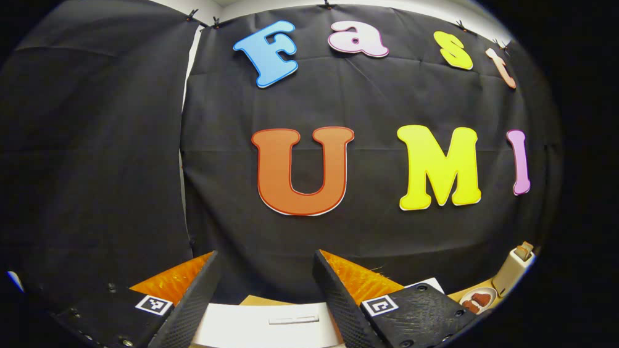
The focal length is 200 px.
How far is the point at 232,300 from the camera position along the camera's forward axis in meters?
0.58

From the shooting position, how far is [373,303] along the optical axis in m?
0.07

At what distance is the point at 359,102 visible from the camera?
58.3 cm

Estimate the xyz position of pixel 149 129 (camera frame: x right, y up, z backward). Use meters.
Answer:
(-0.513, 0.167, -0.467)

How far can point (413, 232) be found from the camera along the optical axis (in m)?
0.54

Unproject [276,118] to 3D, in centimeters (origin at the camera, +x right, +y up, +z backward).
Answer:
(-10.6, 20.9, -62.4)

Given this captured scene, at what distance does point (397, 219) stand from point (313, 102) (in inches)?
19.73

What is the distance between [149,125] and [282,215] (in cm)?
55.4

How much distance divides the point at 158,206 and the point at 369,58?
936mm

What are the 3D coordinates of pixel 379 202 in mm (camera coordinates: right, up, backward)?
(214, -94, -561)

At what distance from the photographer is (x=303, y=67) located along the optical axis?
61.8 cm

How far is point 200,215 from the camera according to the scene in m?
0.61

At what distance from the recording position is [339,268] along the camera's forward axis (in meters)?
0.12

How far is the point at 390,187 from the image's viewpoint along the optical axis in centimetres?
56.0

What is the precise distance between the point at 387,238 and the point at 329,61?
0.70m

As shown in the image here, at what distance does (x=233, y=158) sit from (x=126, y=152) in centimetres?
36.6

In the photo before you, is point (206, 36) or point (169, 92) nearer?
point (169, 92)

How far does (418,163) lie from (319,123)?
0.35 m

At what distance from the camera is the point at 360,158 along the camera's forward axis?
0.57 m

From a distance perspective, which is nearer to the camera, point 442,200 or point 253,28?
point 442,200
